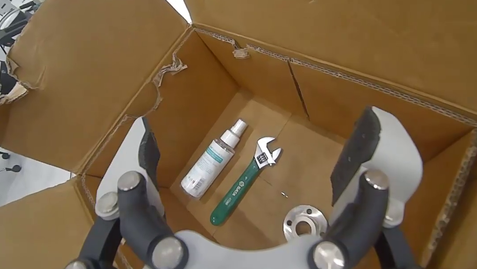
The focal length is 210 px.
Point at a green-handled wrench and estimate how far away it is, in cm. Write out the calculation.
Position in the image: (243, 185)
Endpoints: (220, 225), (275, 138)
Span in pixels = sqrt((275 - 220)^2 + (225 - 138)^2) = 103 px
Actual span ≈ 15.2 cm
Distance from the camera = focal length * actual span / span in pixels = 210 * 15.2 / 103 = 31.0 cm
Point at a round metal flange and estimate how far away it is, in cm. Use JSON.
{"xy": [302, 223], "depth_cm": 26.0}
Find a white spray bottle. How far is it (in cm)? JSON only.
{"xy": [215, 158], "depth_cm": 31.8}
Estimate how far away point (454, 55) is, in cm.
10.9
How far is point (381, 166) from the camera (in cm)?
8.0
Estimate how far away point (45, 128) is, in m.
0.210
